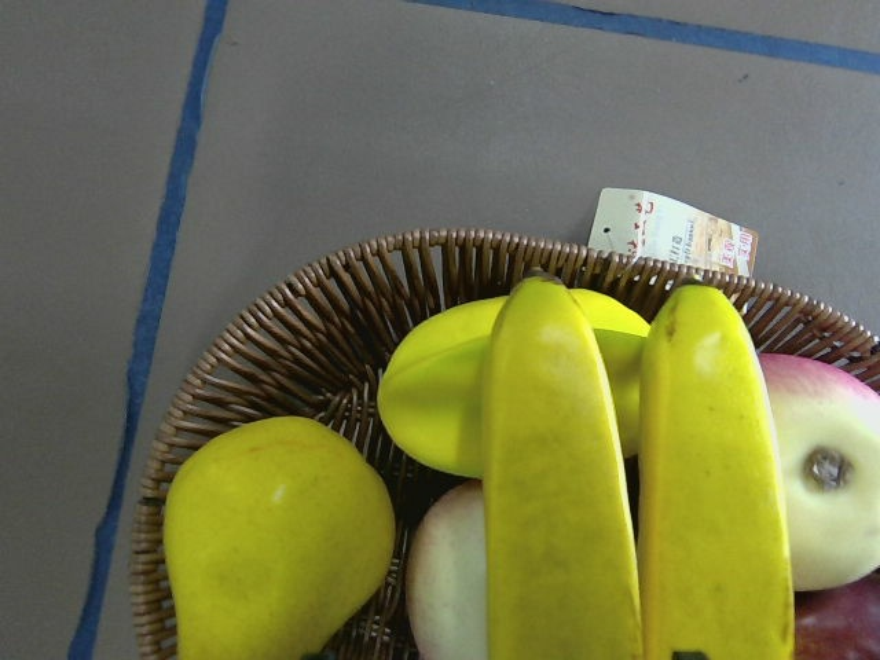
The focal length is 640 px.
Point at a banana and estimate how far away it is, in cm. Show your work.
Location: (712, 535)
Edge pixels: (640, 478), (778, 469)
Size in the image = √((778 − 640)² + (478 − 469)²) = 138 px
Physical size ≈ 3.5 cm
Distance = focal length × physical size / size in the image = 640 × 3.5 / 138 = 16.2 cm
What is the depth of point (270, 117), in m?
0.28
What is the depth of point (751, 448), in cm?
16.7
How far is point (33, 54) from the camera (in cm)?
28.5
